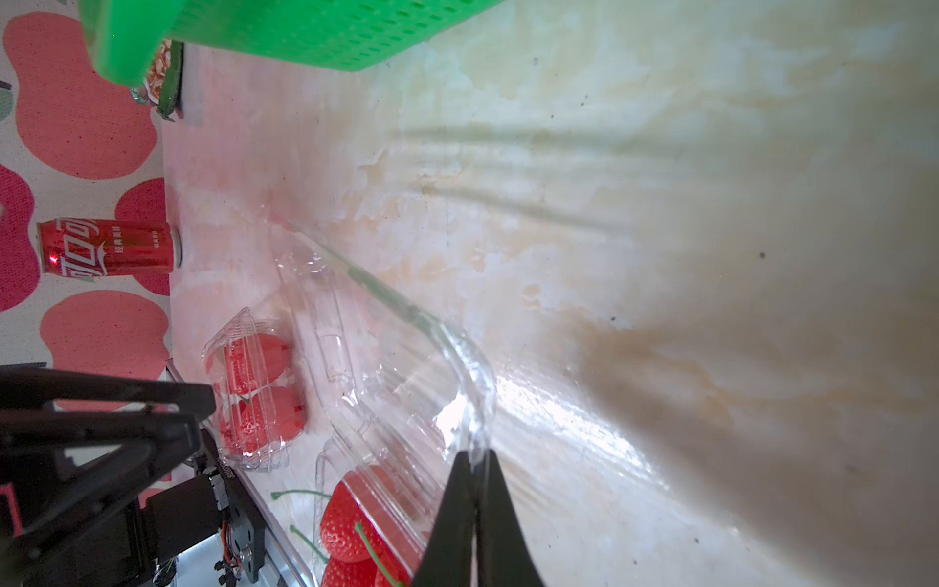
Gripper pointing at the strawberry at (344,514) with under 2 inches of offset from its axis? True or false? False.
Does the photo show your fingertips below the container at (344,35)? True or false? True.
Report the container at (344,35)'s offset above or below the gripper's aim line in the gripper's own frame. I'd say 4.4 inches up.
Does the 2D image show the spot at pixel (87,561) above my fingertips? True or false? False.
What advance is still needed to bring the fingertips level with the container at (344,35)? 3.6 inches more.
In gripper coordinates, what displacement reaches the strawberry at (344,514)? Go 2.4 inches left, 3.0 inches down and 1.3 inches forward.
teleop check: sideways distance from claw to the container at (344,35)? Should be 2.0 inches left.
